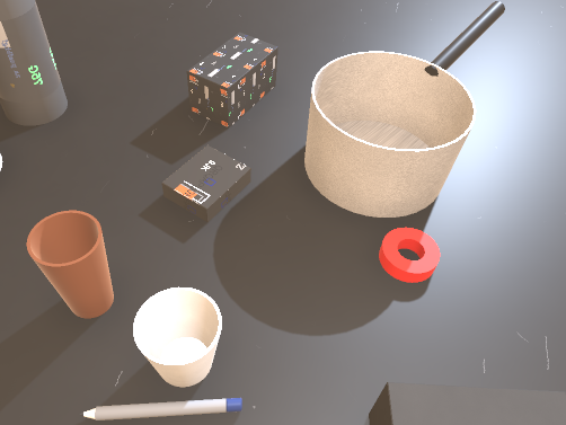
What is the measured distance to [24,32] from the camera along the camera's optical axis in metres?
0.624

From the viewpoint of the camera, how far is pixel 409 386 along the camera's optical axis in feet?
1.354

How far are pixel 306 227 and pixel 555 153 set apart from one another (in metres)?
0.406

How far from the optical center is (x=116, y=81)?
0.795 metres

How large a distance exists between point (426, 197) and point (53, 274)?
440mm

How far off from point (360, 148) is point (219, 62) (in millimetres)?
278

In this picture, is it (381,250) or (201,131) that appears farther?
(201,131)

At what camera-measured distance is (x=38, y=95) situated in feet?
2.248

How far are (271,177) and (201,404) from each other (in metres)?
0.321

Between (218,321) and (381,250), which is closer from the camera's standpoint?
(218,321)

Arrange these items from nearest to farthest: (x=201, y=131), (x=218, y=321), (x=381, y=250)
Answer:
(x=218, y=321) → (x=381, y=250) → (x=201, y=131)

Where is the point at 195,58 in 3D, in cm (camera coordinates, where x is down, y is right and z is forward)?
(-26.1, -14.8, 85.3)

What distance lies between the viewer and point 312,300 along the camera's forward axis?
0.553m

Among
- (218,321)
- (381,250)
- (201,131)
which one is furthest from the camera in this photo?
(201,131)

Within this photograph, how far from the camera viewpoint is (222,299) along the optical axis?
1.790 ft

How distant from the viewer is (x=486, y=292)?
57.6 cm

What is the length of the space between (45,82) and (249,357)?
1.550ft

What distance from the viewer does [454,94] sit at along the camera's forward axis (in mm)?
660

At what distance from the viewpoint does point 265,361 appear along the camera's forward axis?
0.501 metres

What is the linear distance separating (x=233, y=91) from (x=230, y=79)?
0.017m

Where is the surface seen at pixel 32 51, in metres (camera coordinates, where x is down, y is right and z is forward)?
(-0.207, -0.323, 0.645)

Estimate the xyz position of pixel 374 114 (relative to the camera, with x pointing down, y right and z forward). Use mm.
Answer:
(-146, 137, 756)
